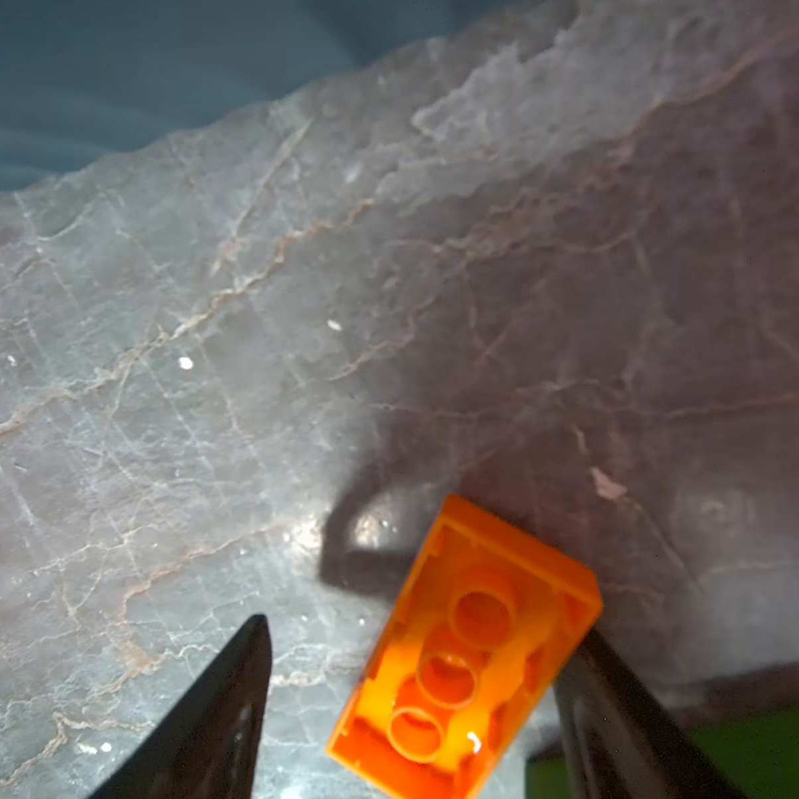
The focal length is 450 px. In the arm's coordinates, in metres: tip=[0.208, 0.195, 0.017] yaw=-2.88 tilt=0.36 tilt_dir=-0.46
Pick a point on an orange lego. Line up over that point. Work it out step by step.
Orange lego: pixel (497, 608)
Going straight down, the gripper lands at: (409, 647)
Gap right in the picture ≈ 0.018 m
Gap up in the picture ≈ 0.016 m
Picture right, in the arm's axes = (cos(yaw), sin(yaw)) = (cos(-2.88), sin(-2.88)) = (-0.966, -0.259)
Picture up, in the arm's axes = (-sin(yaw), cos(yaw)) = (0.259, -0.966)
Move = gap right · picture right + gap up · picture up = 0.018 · (-0.966, -0.259) + 0.016 · (0.259, -0.966) = (-0.013, -0.020) m
Target = tip + move = (0.208, 0.195) + (-0.013, -0.020) = (0.195, 0.175) m
Length of the move = √((-0.013)² + (-0.020)²) = 0.024 m
Lined up to begin with (within 0.02 m)? 0.024 ≥ 0.02, so no
